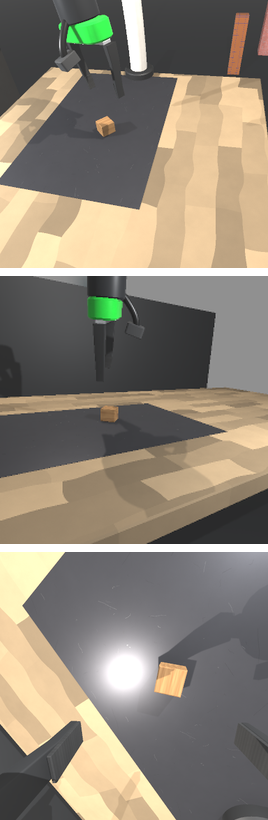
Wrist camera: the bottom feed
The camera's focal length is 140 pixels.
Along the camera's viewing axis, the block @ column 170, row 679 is 0.159 m out.
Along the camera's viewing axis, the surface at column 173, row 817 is 0.271 m out.
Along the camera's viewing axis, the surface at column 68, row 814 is 0.465 m out.
